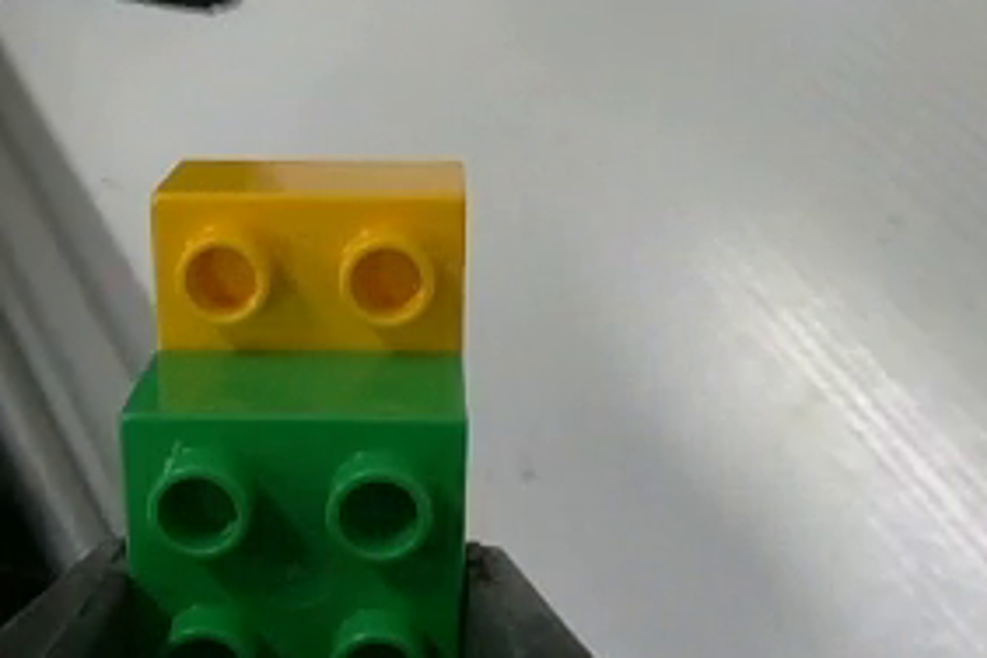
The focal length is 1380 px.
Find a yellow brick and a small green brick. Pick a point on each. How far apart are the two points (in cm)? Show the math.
Yellow brick: at (281, 257), depth ≈ 13.6 cm
Small green brick: at (292, 477), depth ≈ 12.5 cm
Difference across the image ≈ 2.1 cm
Depth difference = 13.6 − 12.5 = 1.1 cm
Distance = √(difference across the image² + depth difference²) = √(2.1² + 1.1²) = 2.4 cm
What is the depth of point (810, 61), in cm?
43.0
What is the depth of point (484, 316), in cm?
46.4
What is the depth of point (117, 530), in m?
0.531
